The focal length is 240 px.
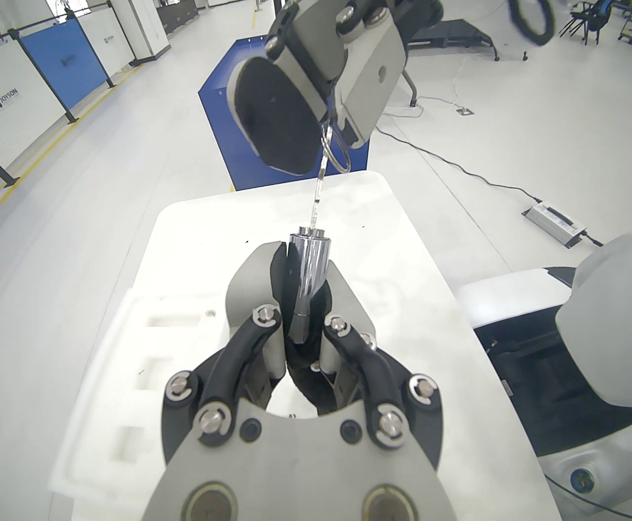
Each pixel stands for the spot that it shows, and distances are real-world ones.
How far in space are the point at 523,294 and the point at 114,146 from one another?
3308 mm

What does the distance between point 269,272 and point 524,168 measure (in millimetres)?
2163

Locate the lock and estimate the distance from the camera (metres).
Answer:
[311, 283], 0.100 metres

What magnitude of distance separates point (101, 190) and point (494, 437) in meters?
2.574

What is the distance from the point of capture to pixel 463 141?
1.750 meters

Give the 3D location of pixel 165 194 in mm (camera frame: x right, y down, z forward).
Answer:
(-1003, -512, 1695)

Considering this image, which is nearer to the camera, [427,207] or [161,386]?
[161,386]

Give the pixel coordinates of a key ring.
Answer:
[338, 150]

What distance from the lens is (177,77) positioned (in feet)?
11.395

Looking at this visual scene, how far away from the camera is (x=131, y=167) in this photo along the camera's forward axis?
6.560 feet

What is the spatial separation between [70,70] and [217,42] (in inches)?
100.51

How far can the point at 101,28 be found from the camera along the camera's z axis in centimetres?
326.4

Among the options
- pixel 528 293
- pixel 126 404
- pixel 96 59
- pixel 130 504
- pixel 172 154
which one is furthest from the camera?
pixel 96 59

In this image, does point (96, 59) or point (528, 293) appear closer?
point (528, 293)

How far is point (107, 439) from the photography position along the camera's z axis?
0.285 metres

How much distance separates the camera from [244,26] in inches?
166.61

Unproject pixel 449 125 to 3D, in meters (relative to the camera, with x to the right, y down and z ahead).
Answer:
(1.228, -1.163, 1.902)

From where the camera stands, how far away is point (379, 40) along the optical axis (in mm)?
83

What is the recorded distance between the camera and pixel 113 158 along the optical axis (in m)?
2.155
